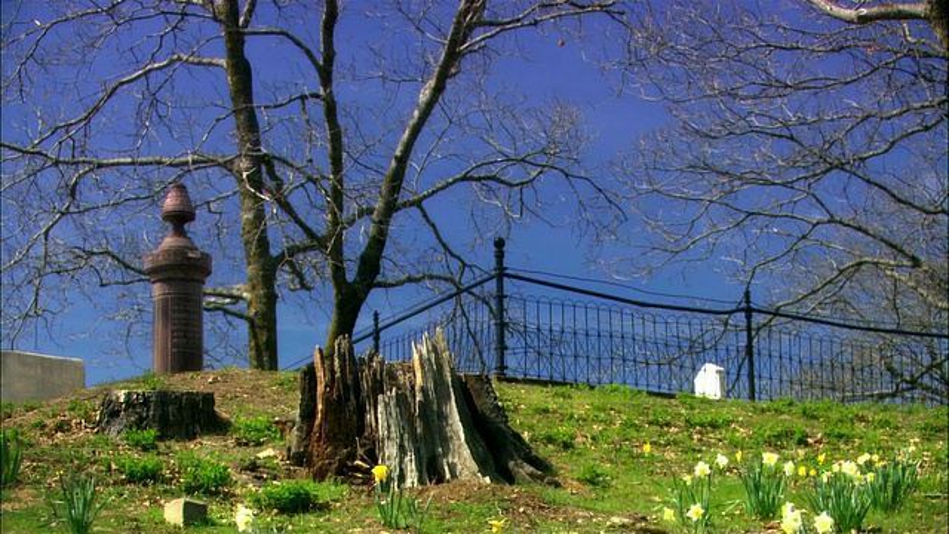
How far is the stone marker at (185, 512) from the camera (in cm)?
671.5
